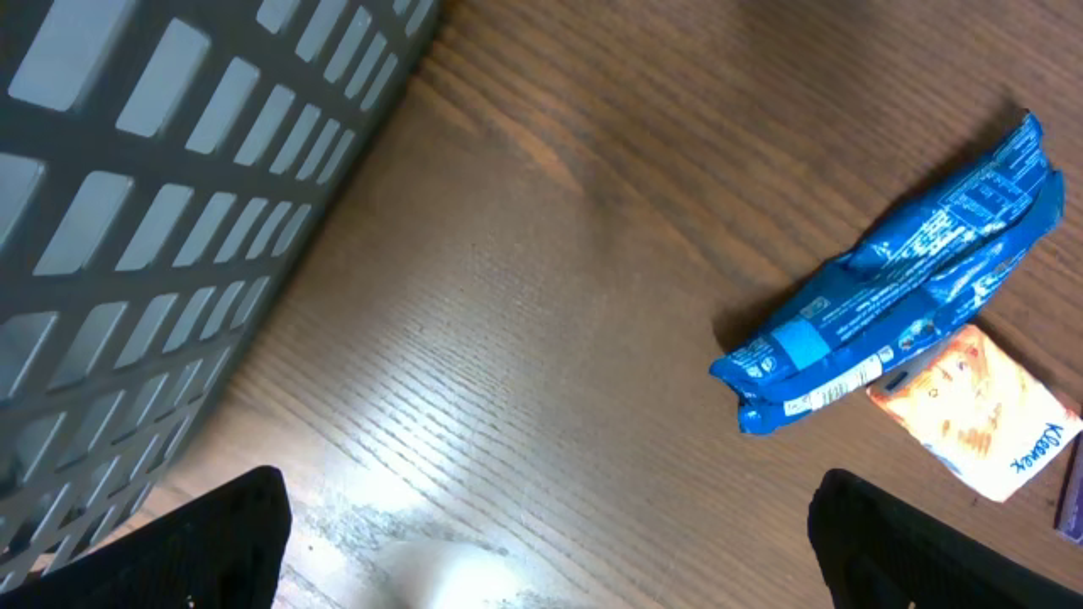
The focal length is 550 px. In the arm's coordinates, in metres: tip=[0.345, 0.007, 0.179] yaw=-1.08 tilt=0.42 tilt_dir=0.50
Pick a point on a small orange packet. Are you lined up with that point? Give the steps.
Small orange packet: at (984, 415)
Going straight down, the gripper lands at: (544, 355)
Gap right in the image ≈ 0.204 m
Gap up in the image ≈ -0.022 m
Image right, in the arm's axes = (cos(yaw), sin(yaw)) = (cos(-1.08), sin(-1.08)) = (0.471, -0.882)
Image up, in the arm's axes = (-sin(yaw), cos(yaw)) = (0.882, 0.471)
Move = gap right × image right + gap up × image up = 0.204 × (0.471, -0.882) + (-0.022) × (0.882, 0.471) = (0.077, -0.190) m
Goal = tip + move = (0.345, 0.007) + (0.077, -0.190) = (0.422, -0.183) m
Length of the move = √(0.077² + (-0.190)²) = 0.205 m
Lined up (within 0.02 m)? 0.205 ≥ 0.02, so no
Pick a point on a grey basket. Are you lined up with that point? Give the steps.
Grey basket: at (193, 109)
Going straight down, the gripper lands at: (544, 355)
Gap right in the image ≈ -0.086 m
Gap up in the image ≈ 0.080 m
Image right, in the arm's axes = (cos(yaw), sin(yaw)) = (cos(-1.08), sin(-1.08)) = (0.471, -0.882)
Image up, in the arm's axes = (-sin(yaw), cos(yaw)) = (0.882, 0.471)
Move = gap right × image right + gap up × image up = -0.086 × (0.471, -0.882) + 0.080 × (0.882, 0.471) = (0.030, 0.114) m
Goal = tip + move = (0.345, 0.007) + (0.030, 0.114) = (0.375, 0.121) m
Length of the move = √(0.030² + 0.114²) = 0.118 m
Lined up (within 0.02 m)? 0.118 ≥ 0.02, so no
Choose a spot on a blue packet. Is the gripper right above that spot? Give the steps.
Blue packet: at (889, 298)
Going straight down, the gripper lands at: (544, 355)
Gap right in the image ≈ 0.161 m
Gap up in the image ≈ 0.032 m
Image right, in the arm's axes = (cos(yaw), sin(yaw)) = (cos(-1.08), sin(-1.08)) = (0.471, -0.882)
Image up, in the arm's axes = (-sin(yaw), cos(yaw)) = (0.882, 0.471)
Move = gap right × image right + gap up × image up = 0.161 × (0.471, -0.882) + 0.032 × (0.882, 0.471) = (0.104, -0.127) m
Goal = tip + move = (0.345, 0.007) + (0.104, -0.127) = (0.449, -0.120) m
Length of the move = √(0.104² + (-0.127)²) = 0.164 m
Lined up (within 0.02 m)? 0.164 ≥ 0.02, so no
